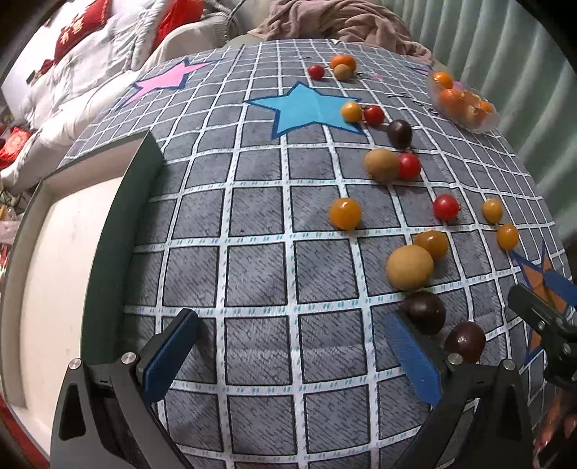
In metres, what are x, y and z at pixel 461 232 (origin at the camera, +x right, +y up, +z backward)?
(0.131, 0.011, -0.135)

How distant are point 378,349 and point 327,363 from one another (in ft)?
0.09

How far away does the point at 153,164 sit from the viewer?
150mm

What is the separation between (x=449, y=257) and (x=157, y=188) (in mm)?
226

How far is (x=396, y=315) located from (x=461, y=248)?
0.281ft

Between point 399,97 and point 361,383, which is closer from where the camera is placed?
point 361,383

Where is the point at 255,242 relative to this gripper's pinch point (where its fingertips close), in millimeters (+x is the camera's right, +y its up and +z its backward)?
(-21, 37, 0)

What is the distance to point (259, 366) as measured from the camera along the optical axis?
0.327 feet

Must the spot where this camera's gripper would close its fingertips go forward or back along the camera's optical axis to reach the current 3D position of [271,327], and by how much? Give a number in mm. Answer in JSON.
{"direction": "back", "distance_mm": 21}

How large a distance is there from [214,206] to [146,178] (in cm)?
6.7

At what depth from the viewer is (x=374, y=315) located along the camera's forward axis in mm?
111

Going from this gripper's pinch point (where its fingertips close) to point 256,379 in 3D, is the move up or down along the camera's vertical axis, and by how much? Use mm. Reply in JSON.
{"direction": "down", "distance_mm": 32}

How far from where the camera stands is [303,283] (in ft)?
0.40

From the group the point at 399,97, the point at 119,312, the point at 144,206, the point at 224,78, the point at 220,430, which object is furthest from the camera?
the point at 224,78

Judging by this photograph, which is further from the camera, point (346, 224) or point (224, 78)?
point (224, 78)

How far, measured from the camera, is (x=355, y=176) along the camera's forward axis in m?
0.15

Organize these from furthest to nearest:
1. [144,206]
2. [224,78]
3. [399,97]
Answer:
[224,78], [399,97], [144,206]

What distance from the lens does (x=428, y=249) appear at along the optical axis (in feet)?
0.37

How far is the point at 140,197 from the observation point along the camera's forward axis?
136mm

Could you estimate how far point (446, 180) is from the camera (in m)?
0.16

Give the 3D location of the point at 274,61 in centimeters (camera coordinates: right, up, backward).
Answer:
(-2.9, 31.7, -28.2)

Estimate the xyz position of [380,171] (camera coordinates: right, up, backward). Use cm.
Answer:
(6.3, 5.3, -14.1)

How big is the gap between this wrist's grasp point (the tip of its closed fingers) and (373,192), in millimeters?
96

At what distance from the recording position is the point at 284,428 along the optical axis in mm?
85

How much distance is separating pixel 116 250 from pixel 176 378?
0.09 m

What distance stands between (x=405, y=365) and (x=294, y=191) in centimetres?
12.3

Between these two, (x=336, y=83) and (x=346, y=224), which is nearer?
(x=346, y=224)
